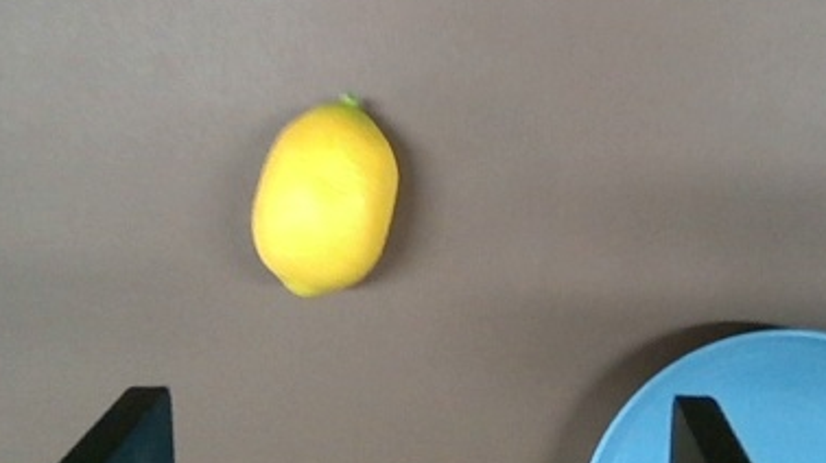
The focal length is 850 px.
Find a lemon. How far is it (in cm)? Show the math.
Position in the image: (326, 188)
Opposite edges: (259, 183), (392, 209)
Apparent span = √((392 - 259)² + (209 - 183)²) = 136 px
True span ≈ 5.7 cm
Distance from the camera = focal length · true span / apparent span = 850 · 5.7 / 136 = 35.6 cm
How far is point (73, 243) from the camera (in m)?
0.424
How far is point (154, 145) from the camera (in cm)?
42.2
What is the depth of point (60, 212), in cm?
42.3
